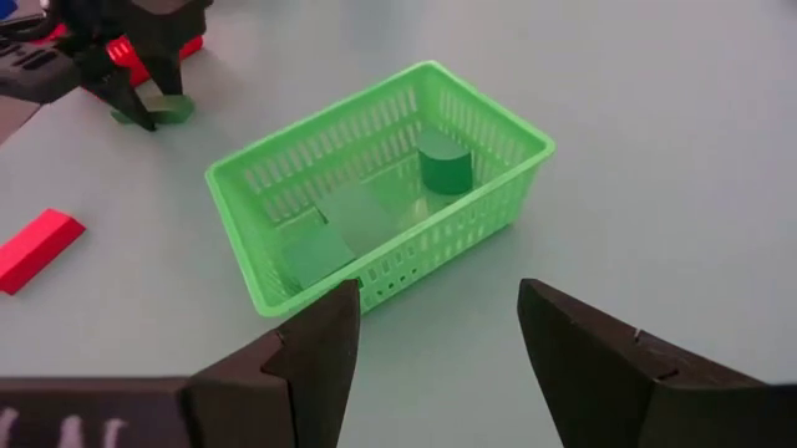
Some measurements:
Query: Looking at this wrist camera image, in which direction, left or right, would the red block @ 37,244 have to be shifted to sit in line with the gripper?
A) right
B) left
Result: A)
Query: Which way across the photo must the small green block @ 319,254 be dragged so that it reaches the red block @ 37,244? Choose right or left.
A) right
B) left
Result: B)
Query: Along the gripper's pointing axis, does a displacement of 200mm leave the fingertips short of the plane level with the small green block @ 319,254?
A) Yes
B) No
Result: B)
